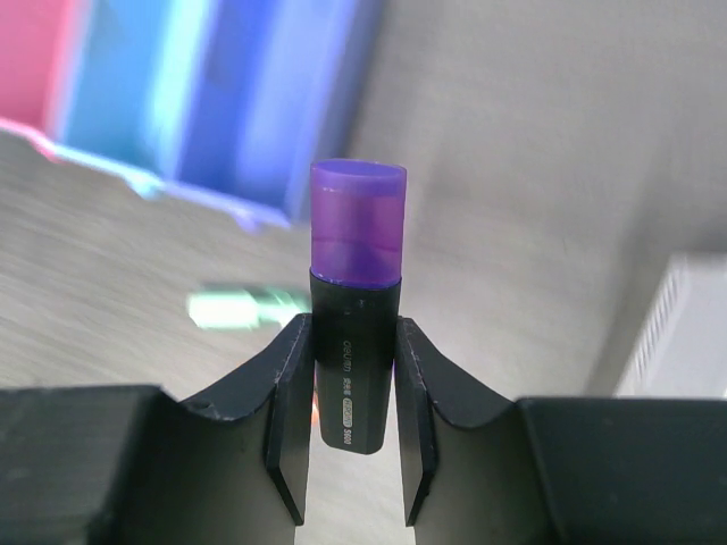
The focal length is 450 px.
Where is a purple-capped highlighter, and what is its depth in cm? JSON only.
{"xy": [357, 195], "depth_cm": 11.2}
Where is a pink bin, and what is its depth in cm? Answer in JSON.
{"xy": [39, 28], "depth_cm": 30.6}
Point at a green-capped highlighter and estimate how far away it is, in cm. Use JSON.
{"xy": [216, 307], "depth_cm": 30.8}
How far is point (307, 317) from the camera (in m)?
0.14
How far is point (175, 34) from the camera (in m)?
0.31
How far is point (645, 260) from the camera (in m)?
0.27
